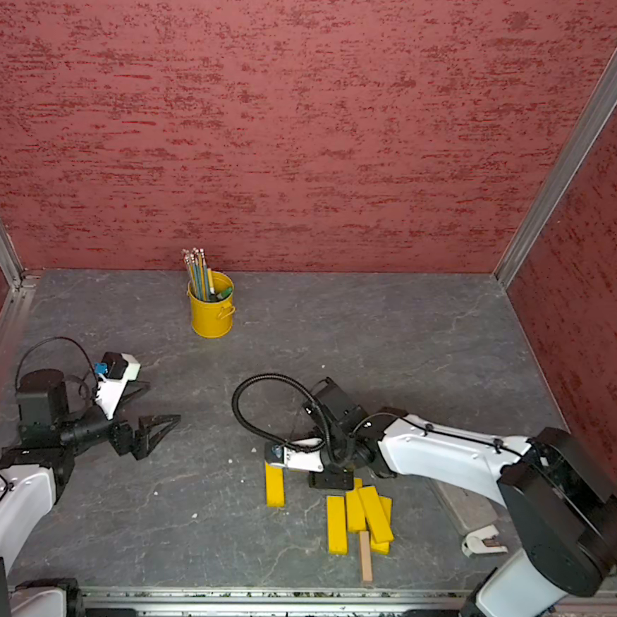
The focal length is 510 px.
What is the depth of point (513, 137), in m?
0.991
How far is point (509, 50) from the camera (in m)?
0.866
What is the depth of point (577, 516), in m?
0.456
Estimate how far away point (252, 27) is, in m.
0.829
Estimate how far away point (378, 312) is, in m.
1.175
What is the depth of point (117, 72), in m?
0.893
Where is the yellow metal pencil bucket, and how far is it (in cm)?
(211, 316), 106.1 cm
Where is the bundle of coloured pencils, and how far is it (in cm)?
(199, 276), 104.0 cm
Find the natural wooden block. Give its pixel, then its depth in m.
(365, 544), 0.826 m
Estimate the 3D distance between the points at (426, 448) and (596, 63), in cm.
78.0
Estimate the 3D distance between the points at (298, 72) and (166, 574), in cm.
86.7
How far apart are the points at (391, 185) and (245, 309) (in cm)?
41.2
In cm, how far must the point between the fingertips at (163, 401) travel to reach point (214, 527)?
23.4
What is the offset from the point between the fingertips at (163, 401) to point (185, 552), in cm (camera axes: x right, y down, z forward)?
3.4, 24.7, 0.6
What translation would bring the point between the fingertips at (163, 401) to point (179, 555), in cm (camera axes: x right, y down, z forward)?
2.5, 25.1, 0.4
